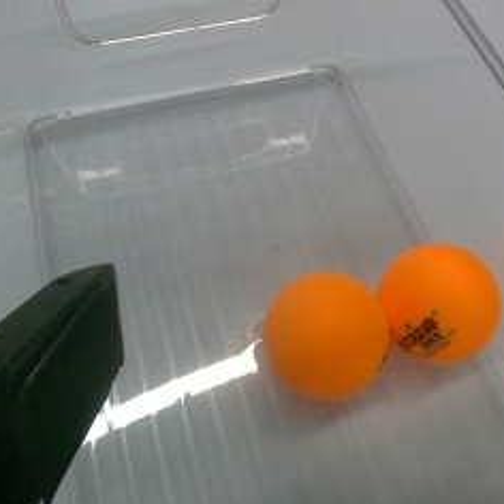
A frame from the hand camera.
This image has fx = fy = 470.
How wide do my fingers need to spread to hold the orange ball at (325,323)? (in cm)
Answer:
3.8
From this vantage point, how far off is the orange ball at (325,323)? (in cm)
Answer:
13.8
